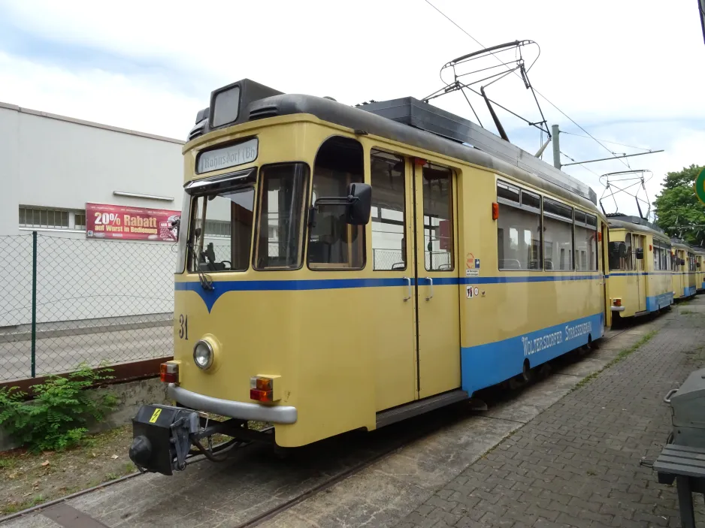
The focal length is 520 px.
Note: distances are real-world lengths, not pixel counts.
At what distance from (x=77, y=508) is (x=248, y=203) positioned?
2693 mm

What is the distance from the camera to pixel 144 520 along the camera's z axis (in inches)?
148

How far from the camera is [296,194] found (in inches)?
160

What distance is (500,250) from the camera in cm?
635

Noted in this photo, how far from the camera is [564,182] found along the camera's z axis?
9.04m

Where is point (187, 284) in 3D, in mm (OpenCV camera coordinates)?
(-1451, 178, 4609)

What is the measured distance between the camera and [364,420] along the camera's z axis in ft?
14.3

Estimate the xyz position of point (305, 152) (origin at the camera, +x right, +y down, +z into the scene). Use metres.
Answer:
(-0.37, -0.87, 4.08)

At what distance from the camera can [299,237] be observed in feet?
13.2

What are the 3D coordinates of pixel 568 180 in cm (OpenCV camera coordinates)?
(388, -150, 942)

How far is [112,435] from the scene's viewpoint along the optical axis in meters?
5.65

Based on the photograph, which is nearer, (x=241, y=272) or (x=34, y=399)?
(x=241, y=272)

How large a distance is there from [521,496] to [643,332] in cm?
1227

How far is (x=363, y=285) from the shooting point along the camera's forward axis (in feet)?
14.4

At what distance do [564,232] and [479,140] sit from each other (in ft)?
10.2

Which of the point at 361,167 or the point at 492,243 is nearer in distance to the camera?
the point at 361,167

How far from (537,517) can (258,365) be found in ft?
7.55

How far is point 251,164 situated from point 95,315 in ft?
27.6

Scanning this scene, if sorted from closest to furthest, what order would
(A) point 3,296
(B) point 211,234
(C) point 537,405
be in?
(B) point 211,234 → (C) point 537,405 → (A) point 3,296

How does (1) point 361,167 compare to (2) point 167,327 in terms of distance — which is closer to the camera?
(1) point 361,167

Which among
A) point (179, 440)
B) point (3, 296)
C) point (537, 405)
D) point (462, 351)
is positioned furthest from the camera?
point (3, 296)

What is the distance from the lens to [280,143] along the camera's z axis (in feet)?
13.5

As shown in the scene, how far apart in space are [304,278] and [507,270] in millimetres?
3399
